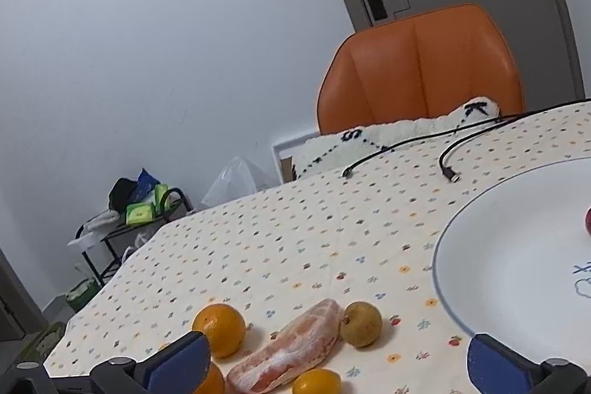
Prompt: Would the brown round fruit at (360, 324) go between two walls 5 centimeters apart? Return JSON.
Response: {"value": true}

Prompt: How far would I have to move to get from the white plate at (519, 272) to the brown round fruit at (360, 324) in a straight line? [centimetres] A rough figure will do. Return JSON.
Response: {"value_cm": 11}

